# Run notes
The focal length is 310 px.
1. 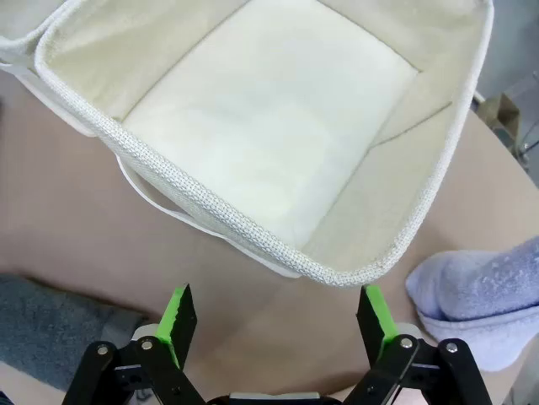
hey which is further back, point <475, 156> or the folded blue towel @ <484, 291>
point <475, 156>
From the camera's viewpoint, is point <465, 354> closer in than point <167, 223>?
yes
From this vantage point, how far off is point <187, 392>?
about 2.8 inches
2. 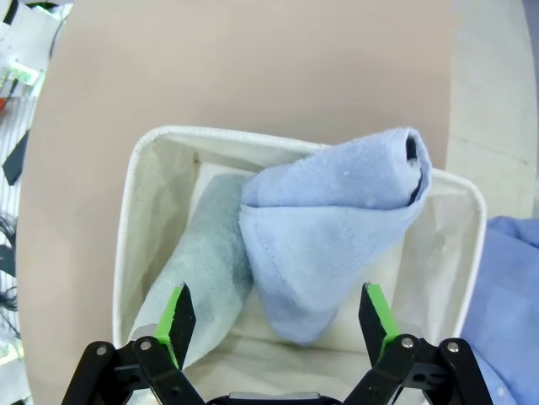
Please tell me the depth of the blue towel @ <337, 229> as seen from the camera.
about 7.3 inches
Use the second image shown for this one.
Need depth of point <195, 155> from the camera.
about 13.1 inches
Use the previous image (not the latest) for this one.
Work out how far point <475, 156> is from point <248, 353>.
about 12.7 inches
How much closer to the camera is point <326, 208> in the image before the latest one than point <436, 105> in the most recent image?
2.8 inches
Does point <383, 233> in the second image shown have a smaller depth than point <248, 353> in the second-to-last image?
yes
